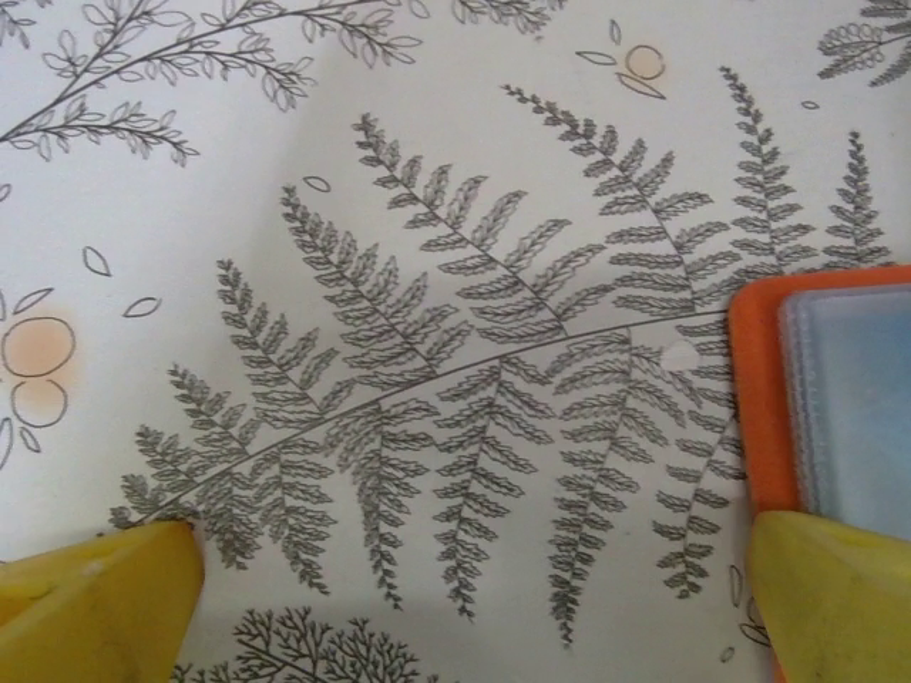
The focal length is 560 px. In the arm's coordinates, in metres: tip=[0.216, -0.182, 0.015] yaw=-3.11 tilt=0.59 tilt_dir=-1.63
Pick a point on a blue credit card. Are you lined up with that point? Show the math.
Blue credit card: pixel (846, 337)
Where the gripper would land: (469, 540)
Gap right in the picture ≈ 0.066 m
Gap up in the picture ≈ 0.034 m
Picture right, in the arm's axes = (cos(yaw), sin(yaw)) = (cos(-3.11), sin(-3.11)) = (-1.000, -0.032)
Picture up, in the arm's axes = (-sin(yaw), cos(yaw)) = (0.032, -1.000)
Move = gap right · picture right + gap up · picture up = 0.066 · (-1.000, -0.032) + 0.034 · (0.032, -1.000) = (-0.065, -0.036) m
Goal = tip + move = (0.216, -0.182) + (-0.065, -0.036) = (0.151, -0.218) m
Distance to move = √((-0.065)² + (-0.036)²) = 0.074 m
Lined up (within 0.02 m)? 0.074 ≥ 0.02, so no
